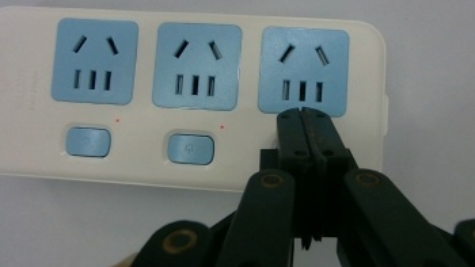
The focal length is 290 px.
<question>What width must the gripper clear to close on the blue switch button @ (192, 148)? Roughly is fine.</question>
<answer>Somewhere near 1 centimeter.</answer>
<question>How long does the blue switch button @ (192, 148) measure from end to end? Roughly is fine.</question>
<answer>Estimated 2 centimeters.</answer>
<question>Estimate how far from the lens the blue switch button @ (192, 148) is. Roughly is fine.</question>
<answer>It's roughly 11 centimeters from the lens.</answer>
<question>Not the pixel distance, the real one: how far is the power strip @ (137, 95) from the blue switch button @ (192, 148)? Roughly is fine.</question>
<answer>Around 3 centimeters.</answer>
